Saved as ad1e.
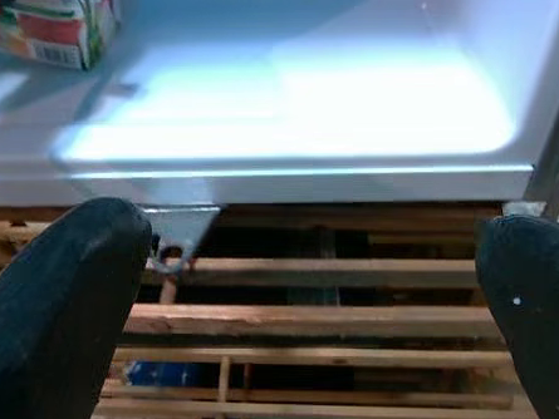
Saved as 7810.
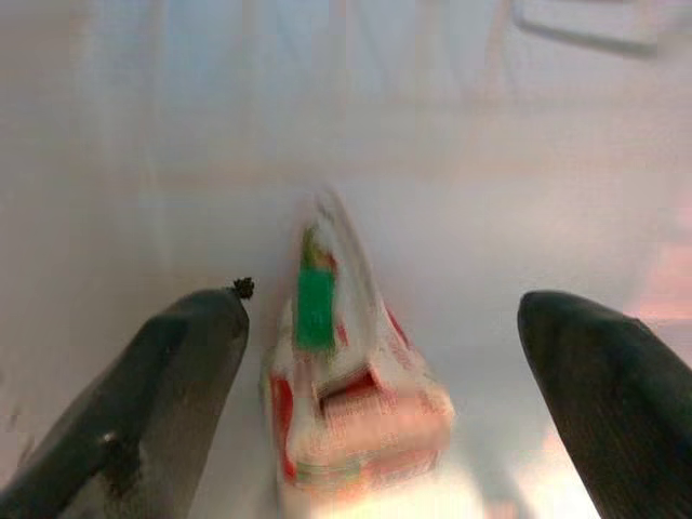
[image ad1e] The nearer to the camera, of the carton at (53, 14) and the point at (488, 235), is the point at (488, 235).
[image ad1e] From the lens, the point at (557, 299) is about 0.077 meters away.
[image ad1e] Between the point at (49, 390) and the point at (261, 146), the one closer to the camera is the point at (49, 390).
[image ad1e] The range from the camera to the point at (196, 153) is 0.246 meters.
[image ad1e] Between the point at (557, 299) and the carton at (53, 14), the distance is 0.296 meters.
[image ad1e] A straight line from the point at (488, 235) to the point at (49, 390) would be 0.077 meters long.
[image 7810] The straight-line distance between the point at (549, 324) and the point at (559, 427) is 0.019 meters.
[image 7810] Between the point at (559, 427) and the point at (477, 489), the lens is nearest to the point at (559, 427).
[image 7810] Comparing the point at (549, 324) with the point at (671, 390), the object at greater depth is the point at (549, 324).
